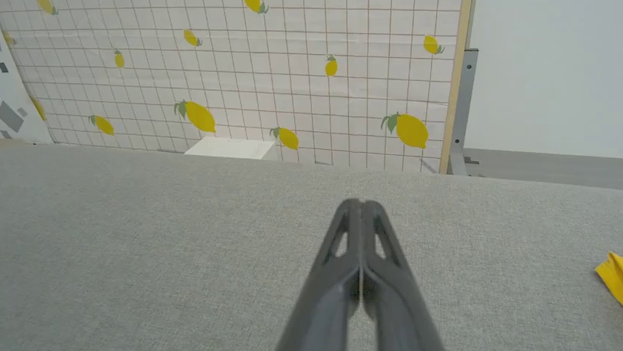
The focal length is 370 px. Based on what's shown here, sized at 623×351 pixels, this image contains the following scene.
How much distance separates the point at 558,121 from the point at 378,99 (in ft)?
1.716

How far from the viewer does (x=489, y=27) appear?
34.89 inches

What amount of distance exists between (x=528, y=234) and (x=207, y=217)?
0.303 m

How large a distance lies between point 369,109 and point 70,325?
77.2cm

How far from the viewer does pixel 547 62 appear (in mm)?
887

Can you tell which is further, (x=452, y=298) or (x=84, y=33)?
(x=84, y=33)

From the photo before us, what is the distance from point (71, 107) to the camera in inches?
46.73

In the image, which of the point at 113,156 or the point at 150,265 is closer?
the point at 150,265

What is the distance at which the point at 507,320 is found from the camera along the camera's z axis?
0.240 meters

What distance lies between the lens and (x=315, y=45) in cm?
87.7

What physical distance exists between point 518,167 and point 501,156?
0.067m

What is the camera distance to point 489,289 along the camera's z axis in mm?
263

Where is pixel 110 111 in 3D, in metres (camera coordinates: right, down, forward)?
(-0.599, -0.191, 1.151)

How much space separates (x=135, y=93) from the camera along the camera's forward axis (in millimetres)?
1091

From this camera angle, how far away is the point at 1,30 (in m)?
1.103

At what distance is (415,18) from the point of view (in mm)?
787

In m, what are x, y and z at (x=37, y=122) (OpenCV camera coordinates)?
(-0.896, -0.173, 1.266)

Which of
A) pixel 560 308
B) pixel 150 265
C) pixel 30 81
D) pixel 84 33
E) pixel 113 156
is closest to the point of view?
pixel 560 308

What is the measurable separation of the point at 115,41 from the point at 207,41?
272mm

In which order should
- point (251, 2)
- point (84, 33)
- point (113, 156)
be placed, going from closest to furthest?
point (113, 156)
point (251, 2)
point (84, 33)

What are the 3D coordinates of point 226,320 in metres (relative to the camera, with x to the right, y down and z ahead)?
(-0.059, 0.101, 0.260)

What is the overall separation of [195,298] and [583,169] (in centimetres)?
114.4
